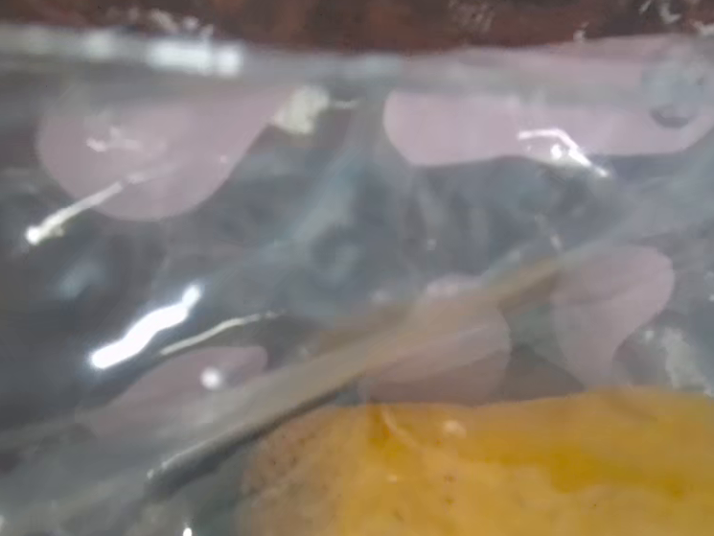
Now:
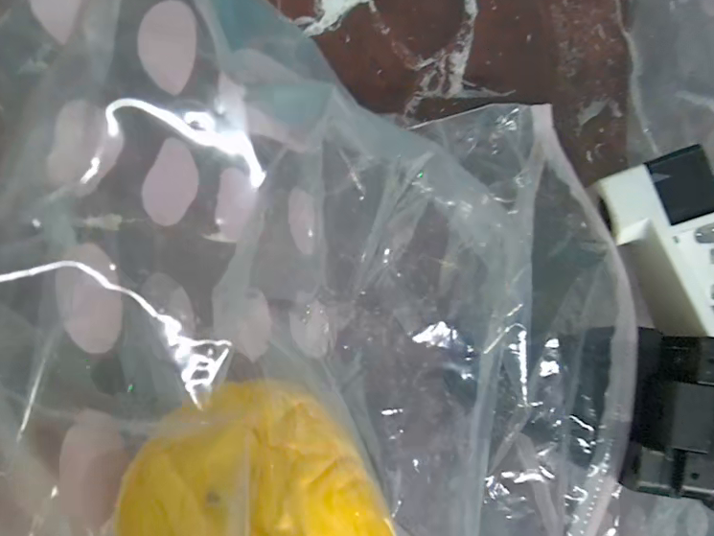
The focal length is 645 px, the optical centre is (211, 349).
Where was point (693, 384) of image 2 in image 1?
out of view
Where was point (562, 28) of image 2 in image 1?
out of view
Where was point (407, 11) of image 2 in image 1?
out of view
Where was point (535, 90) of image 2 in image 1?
out of view
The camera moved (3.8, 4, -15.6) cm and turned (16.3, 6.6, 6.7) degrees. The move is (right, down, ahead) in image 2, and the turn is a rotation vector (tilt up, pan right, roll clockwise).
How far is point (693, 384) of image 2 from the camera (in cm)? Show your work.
Match in image 1: out of view, so can't triangulate
Depth ≈ 27.2 cm
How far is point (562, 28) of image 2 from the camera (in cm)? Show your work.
Match in image 1: out of view, so can't triangulate
Depth ≈ 39.0 cm
